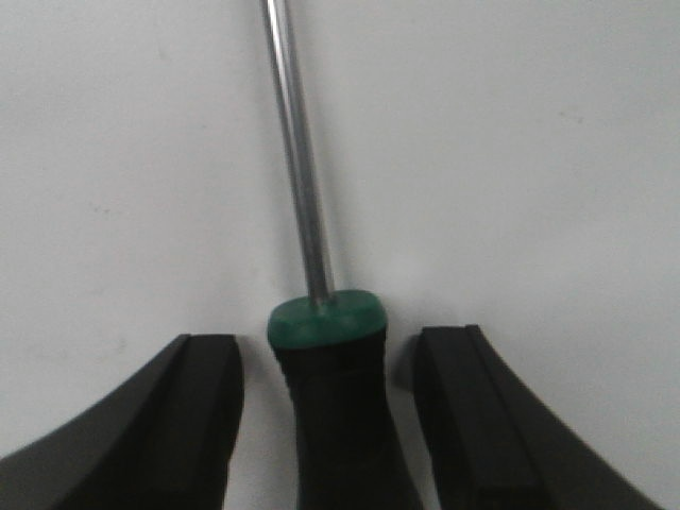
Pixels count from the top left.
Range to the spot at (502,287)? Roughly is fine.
approximately 5in
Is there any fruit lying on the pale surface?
No, there isn't any.
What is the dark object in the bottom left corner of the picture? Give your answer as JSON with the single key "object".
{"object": "gripper finger"}
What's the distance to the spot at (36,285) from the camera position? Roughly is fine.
approximately 5in
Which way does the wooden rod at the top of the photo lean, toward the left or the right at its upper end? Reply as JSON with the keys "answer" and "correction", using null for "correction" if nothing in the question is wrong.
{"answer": "left", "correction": "The rod looks like shiny metal, not wood."}
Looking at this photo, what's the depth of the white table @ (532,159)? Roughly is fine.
approximately 5in
